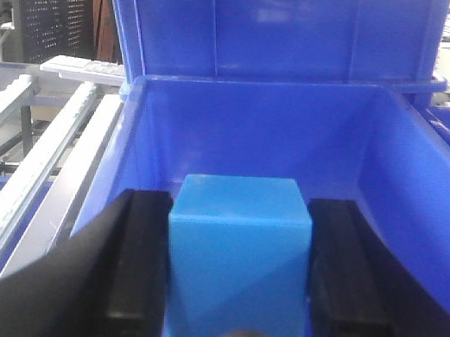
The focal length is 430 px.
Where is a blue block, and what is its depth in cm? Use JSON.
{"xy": [239, 263], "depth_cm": 10.7}
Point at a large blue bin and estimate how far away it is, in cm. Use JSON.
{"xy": [264, 129], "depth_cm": 60.6}
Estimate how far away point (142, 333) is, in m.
0.077
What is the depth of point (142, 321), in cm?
7.7
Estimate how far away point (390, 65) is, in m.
0.605
